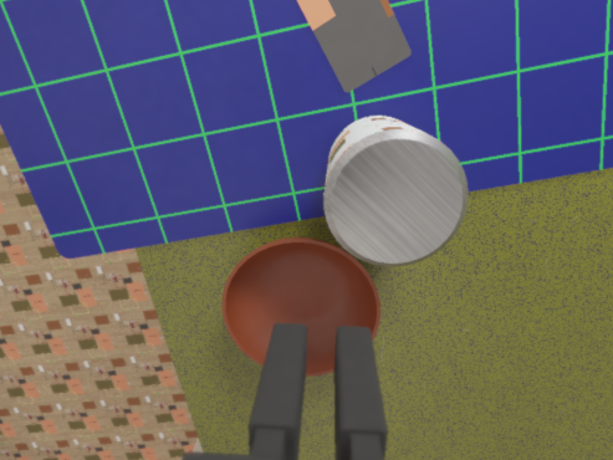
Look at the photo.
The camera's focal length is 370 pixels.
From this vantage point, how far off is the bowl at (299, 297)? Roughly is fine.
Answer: about 13 inches
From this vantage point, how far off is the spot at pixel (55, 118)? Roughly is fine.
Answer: about 12 inches
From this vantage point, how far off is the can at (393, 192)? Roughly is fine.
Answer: about 7 inches
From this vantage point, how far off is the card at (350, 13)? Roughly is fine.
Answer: about 10 inches
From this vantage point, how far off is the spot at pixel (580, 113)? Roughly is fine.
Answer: about 10 inches
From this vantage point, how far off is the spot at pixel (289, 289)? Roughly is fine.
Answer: about 13 inches
